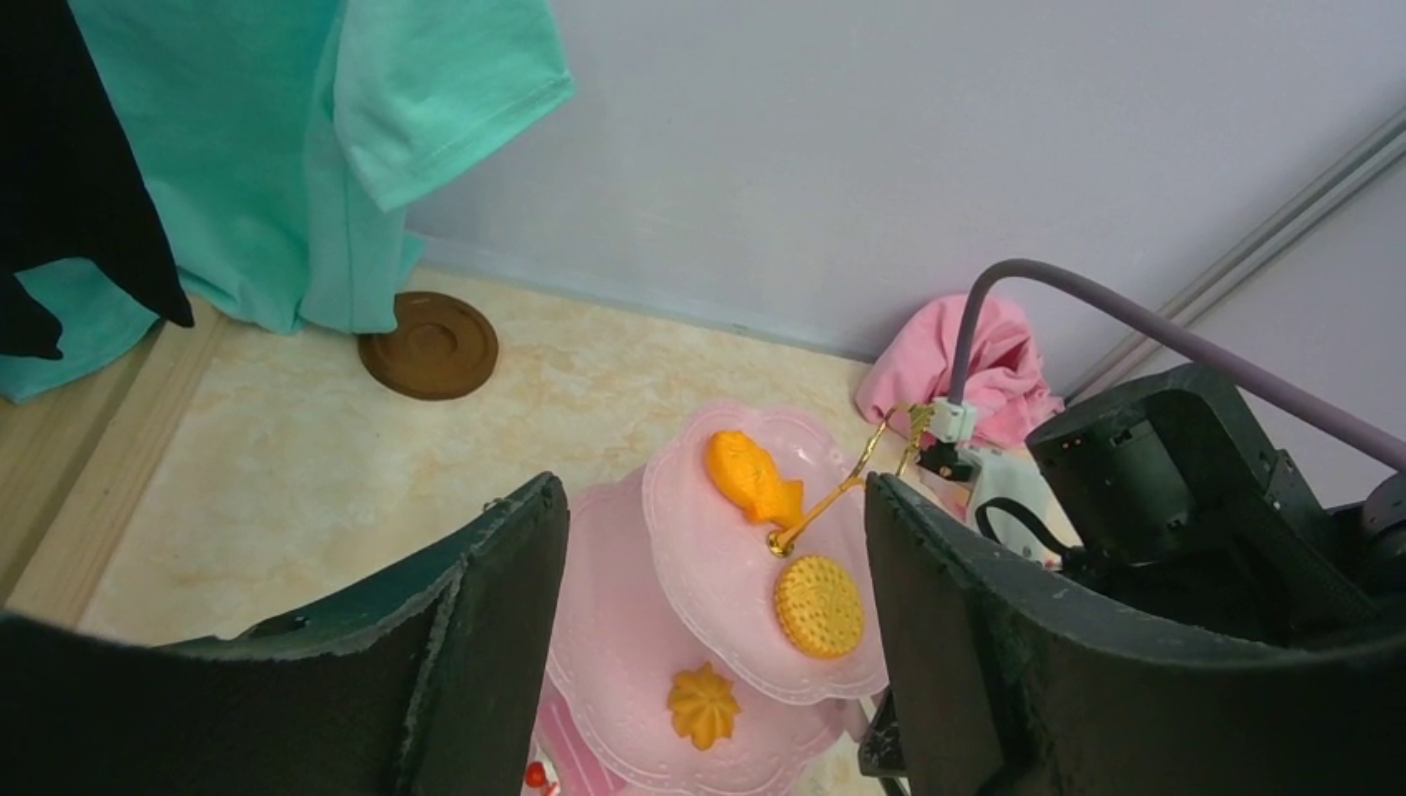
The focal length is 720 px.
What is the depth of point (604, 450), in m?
0.604
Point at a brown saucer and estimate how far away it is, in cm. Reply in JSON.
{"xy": [431, 360], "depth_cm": 58.2}
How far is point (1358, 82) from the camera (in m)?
0.652
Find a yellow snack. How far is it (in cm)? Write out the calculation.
Location: (818, 596)
Edges: (802, 557), (835, 657)
Apparent size = √((835 - 802)² + (657 - 557)²) = 105 px
Real size ≈ 4.7 cm
Distance from the camera = focal length × real size / apparent size = 720 × 4.7 / 105 = 32.2 cm
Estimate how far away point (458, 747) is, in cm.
8.6
